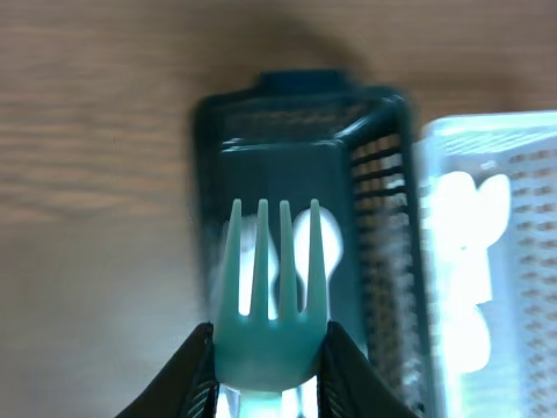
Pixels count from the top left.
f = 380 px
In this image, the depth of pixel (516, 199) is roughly 324 mm.
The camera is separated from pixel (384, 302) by 276 mm.
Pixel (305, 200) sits 293 mm from the camera.
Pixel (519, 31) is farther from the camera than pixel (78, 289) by 63 mm.
